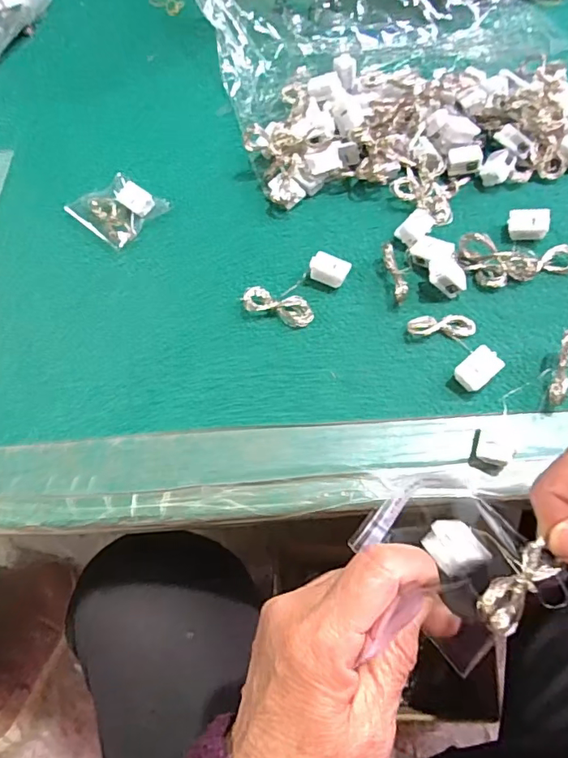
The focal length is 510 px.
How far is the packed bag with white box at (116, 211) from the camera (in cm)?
43.1
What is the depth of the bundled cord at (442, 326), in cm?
36.0
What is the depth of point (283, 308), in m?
0.37
